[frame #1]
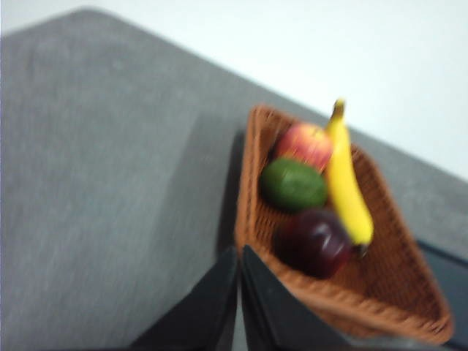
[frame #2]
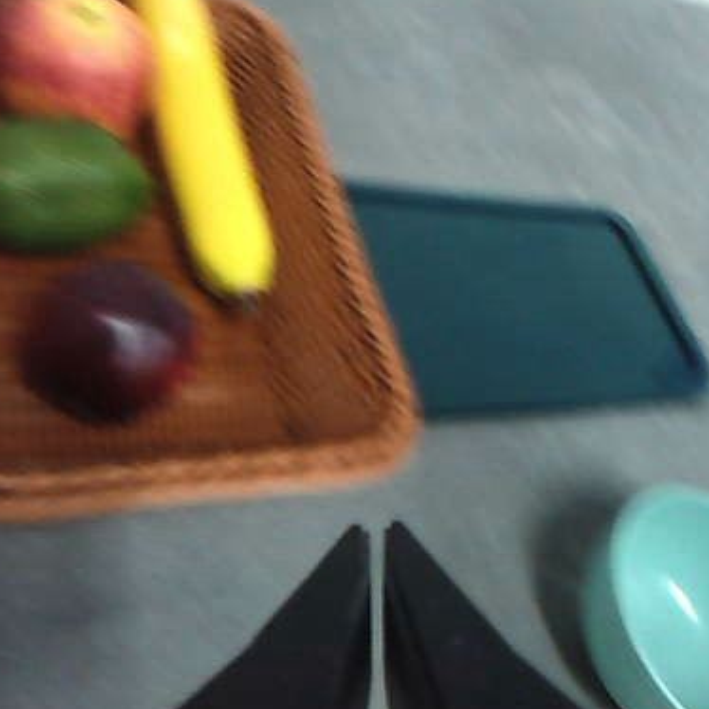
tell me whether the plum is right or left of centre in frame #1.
Right.
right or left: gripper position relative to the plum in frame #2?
Right.
